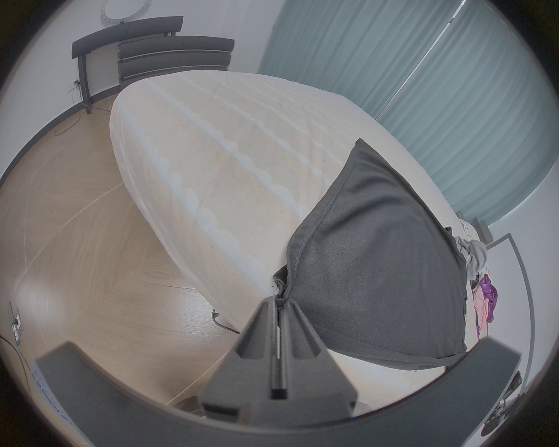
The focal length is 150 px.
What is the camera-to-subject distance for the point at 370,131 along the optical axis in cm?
50.2

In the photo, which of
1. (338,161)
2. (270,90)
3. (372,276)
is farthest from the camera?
(270,90)

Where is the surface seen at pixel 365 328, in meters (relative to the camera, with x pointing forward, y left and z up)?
(0.113, -0.082, -0.100)

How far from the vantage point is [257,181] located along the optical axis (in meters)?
0.155

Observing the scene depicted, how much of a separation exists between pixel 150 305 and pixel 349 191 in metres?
0.600

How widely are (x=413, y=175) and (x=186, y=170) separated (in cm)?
74.7

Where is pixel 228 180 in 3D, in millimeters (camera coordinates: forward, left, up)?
(144, 50, 43)

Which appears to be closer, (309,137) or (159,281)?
(309,137)

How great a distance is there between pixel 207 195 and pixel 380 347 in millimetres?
228

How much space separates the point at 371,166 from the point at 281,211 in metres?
0.246

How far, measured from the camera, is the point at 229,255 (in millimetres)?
120

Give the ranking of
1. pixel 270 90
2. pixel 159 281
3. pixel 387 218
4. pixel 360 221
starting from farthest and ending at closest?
pixel 159 281
pixel 270 90
pixel 387 218
pixel 360 221

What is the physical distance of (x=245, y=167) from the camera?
0.522 ft

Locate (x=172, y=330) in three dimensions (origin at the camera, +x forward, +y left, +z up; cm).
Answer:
(33.9, 32.3, -32.6)

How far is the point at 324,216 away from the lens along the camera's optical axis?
6.17 inches

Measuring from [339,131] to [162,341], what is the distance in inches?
30.36

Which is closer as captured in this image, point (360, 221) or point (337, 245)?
point (337, 245)

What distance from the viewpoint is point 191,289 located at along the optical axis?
1.382 ft

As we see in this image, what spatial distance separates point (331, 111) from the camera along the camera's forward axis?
417mm

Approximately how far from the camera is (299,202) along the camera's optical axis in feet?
0.528

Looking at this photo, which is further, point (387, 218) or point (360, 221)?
point (387, 218)

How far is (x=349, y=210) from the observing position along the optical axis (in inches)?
6.83

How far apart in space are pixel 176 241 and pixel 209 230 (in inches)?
2.99
